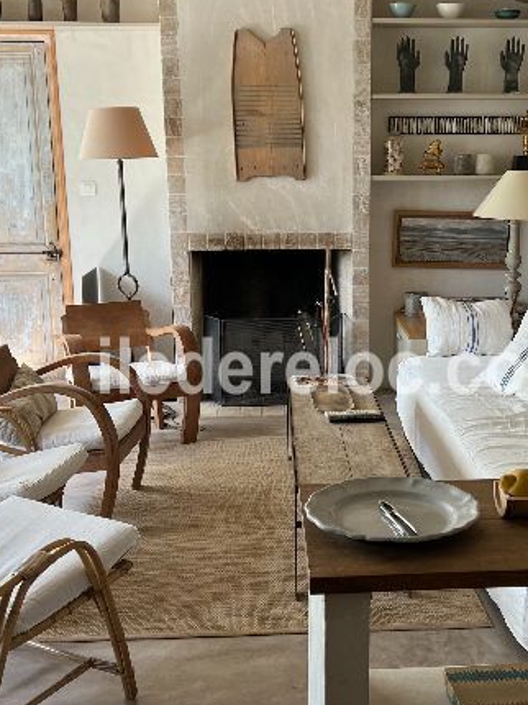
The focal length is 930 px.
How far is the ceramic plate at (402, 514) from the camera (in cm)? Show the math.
Edge pixels: (303, 509), (478, 509)
True size ~ 28.5 cm
Apparent size = 478 - 303 = 175 px
Distance = focal length * true size / apparent size = 930 * 28.5 / 175 = 151.5 cm
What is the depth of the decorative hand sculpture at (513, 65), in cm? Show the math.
Edge pixels: (515, 36), (506, 93)
True size ~ 33.6 cm
Apparent size = sqrt((515 - 506)**2 + (93 - 36)**2) = 58 px
Distance = focal length * true size / apparent size = 930 * 33.6 / 58 = 538.8 cm
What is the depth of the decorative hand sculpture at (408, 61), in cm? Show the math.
Edge pixels: (408, 35), (408, 93)
True size ~ 33.9 cm
Apparent size = 93 - 35 = 58 px
Distance = focal length * true size / apparent size = 930 * 33.9 / 58 = 543.6 cm
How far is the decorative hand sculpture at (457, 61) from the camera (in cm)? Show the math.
Edge pixels: (457, 36), (453, 93)
True size ~ 33.3 cm
Apparent size = sqrt((457 - 453)**2 + (93 - 36)**2) = 57 px
Distance = focal length * true size / apparent size = 930 * 33.3 / 57 = 543.3 cm
